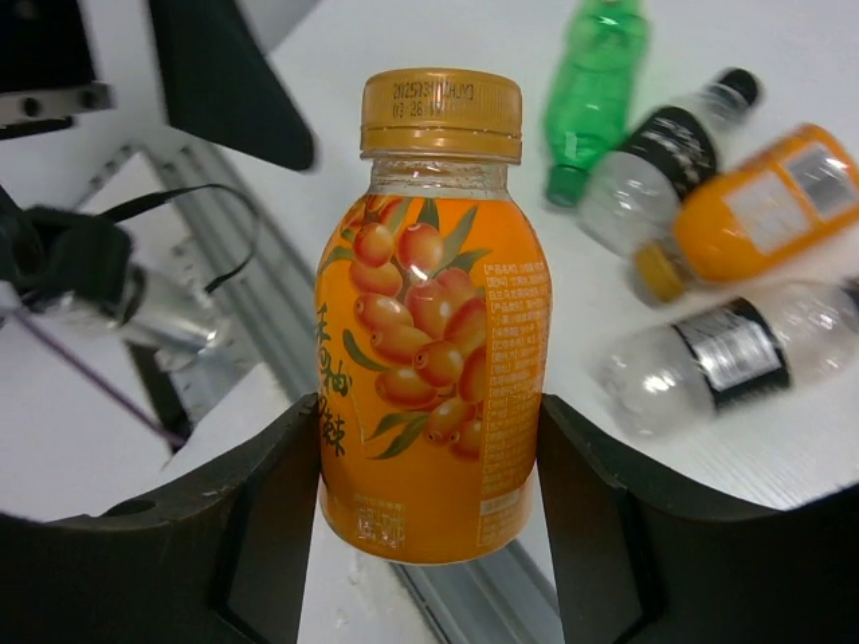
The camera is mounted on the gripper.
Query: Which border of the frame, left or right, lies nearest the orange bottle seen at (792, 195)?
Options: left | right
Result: right
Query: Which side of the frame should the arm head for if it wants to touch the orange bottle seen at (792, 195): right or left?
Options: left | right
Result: right
